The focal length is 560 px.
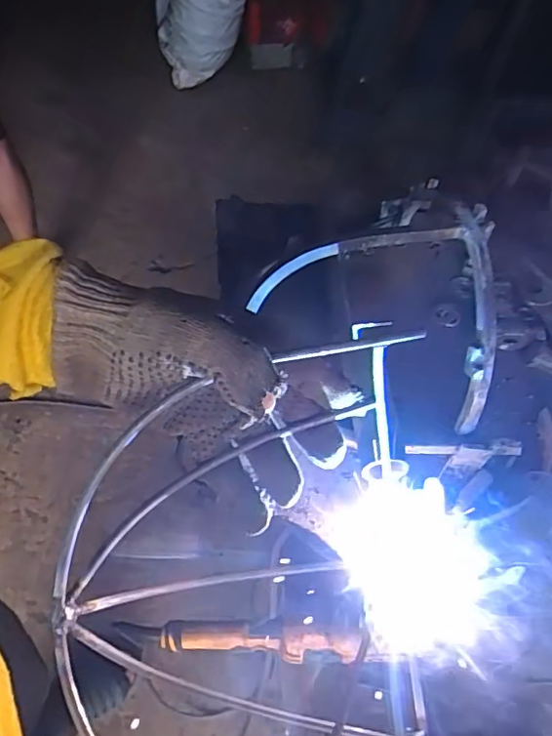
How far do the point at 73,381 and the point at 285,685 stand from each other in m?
0.94

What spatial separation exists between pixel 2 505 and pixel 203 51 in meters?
1.84

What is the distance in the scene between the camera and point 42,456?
133.9cm

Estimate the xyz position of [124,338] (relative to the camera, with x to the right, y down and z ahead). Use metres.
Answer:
(-0.073, -0.014, 0.269)

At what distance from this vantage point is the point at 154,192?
2178mm

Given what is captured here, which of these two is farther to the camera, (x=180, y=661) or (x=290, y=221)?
(x=180, y=661)

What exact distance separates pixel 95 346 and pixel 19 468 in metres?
1.19

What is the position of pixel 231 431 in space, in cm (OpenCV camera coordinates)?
(-2.7, 3.9, 33.8)

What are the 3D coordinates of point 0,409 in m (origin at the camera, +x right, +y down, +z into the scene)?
(-0.688, 0.103, 1.386)

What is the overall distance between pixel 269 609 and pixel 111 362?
426 mm

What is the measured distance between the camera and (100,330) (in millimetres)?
276

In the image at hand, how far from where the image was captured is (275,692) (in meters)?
1.02

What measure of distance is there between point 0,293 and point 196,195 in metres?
1.98

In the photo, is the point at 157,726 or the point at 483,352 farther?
the point at 157,726

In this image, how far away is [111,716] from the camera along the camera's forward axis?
1.01 metres

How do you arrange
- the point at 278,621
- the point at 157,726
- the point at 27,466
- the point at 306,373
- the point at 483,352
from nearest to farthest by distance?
the point at 306,373
the point at 483,352
the point at 278,621
the point at 157,726
the point at 27,466

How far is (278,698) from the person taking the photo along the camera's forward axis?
39.92 inches

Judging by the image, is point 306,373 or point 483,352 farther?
point 483,352

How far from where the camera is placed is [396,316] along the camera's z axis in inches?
20.95

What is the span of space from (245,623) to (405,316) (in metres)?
0.37

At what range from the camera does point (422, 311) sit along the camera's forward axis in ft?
1.73

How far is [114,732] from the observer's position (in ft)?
3.26

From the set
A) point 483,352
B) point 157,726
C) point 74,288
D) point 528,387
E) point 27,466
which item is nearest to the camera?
point 74,288
